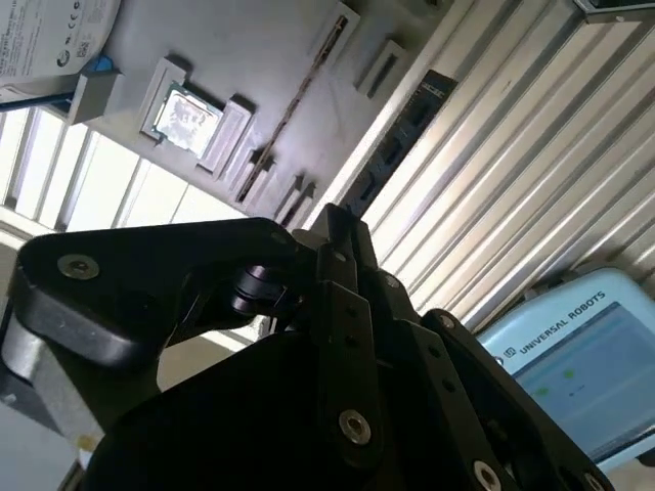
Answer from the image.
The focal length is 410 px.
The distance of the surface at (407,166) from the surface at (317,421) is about 26.1 centimeters.
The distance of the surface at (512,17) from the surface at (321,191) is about 16.7 centimeters.
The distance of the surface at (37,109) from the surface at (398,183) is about 26.6 centimeters.
